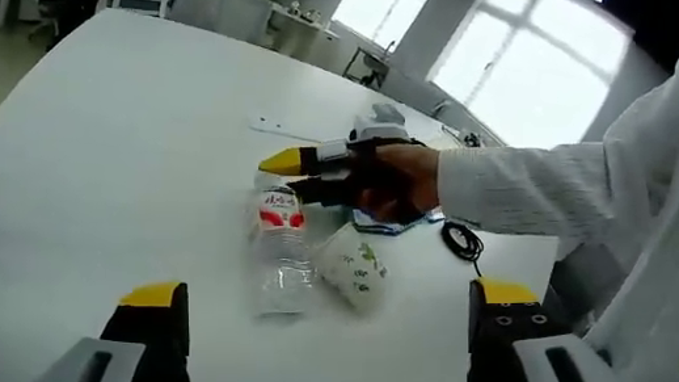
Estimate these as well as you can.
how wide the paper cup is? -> 56 mm.
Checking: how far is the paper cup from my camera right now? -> 258 mm.
